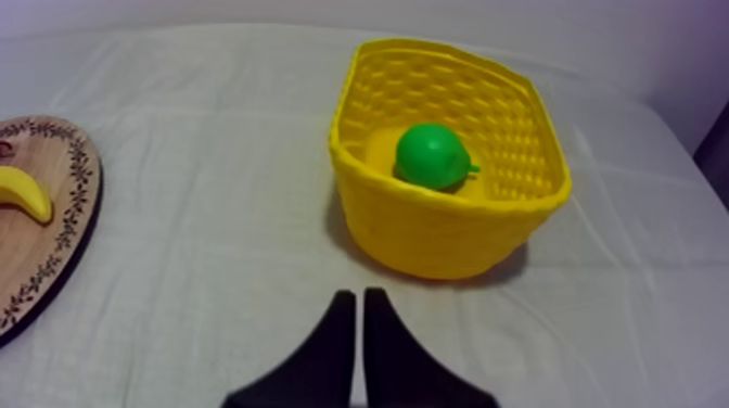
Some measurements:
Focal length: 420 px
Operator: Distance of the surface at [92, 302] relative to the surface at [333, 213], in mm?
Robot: About 212 mm.
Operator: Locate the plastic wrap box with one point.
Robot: I don't see a plastic wrap box.
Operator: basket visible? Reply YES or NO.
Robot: YES
